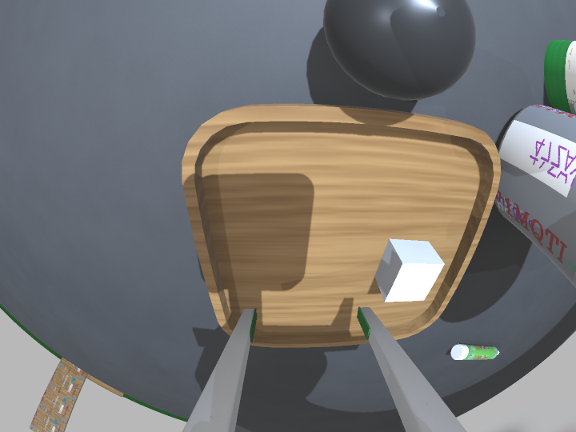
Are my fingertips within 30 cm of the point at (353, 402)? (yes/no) Yes.
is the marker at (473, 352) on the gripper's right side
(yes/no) Yes.
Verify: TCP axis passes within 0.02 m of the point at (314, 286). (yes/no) Yes.
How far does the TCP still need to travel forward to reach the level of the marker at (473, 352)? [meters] 0.038 m or so.
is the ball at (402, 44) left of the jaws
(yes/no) No.
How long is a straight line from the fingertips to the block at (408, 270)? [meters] Looks like 0.047 m.
